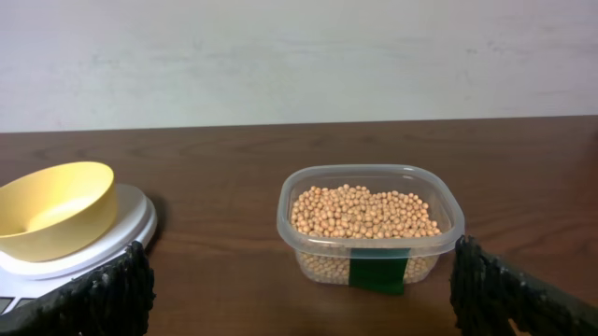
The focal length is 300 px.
Input: Horizontally, does moving the gripper right lead toward the pale-yellow bowl @ [59, 205]? Yes or no?
Output: No
Input: If the white scale @ [30, 279] stays perfectly still, does the gripper have to move to the right to line up with it? Yes or no?
Output: No
Input: With respect to the image's vertical axis, is the pale-yellow bowl @ [59, 205] displaced down or up from the white scale @ [30, 279]?
Output: Up
